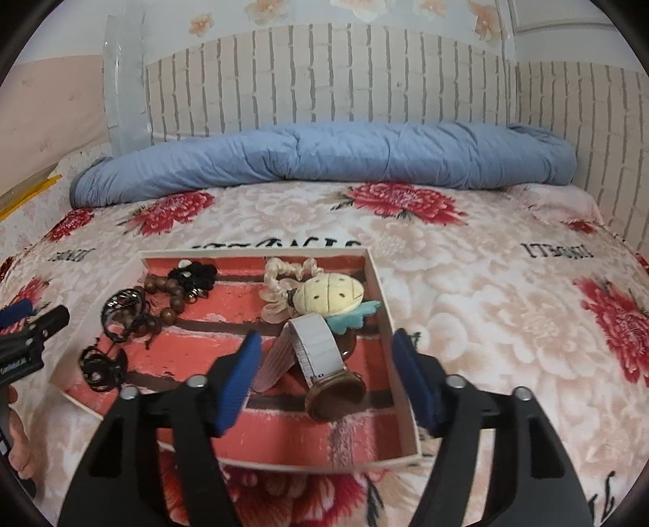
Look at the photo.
What's the camera depth reading for the surface at (x=193, y=112) in cm? Leave out the unit. -> 86.3
Along the viewing direction, how far away is the surface at (x=375, y=232) in cm? Leave out the unit. -> 39.0
In terms of distance from the camera, by what margin does the surface at (x=420, y=178) exceed the surface at (x=509, y=234) in cm? Leave out the unit. -> 21.4
How far away from the viewer does the surface at (x=384, y=111) sit in cm? Leave out the unit. -> 89.3
Can you tell how far the surface at (x=153, y=144) is from the camera in cm? Leave out the unit. -> 92.1
Estimate the true distance between the surface at (x=401, y=97) and the surface at (x=193, y=112). (Unit: cm) Leave out the unit. -> 92.4
What distance separates the surface at (x=375, y=232) from the surface at (x=384, y=111) in cm? Leave out the unit. -> 80.3
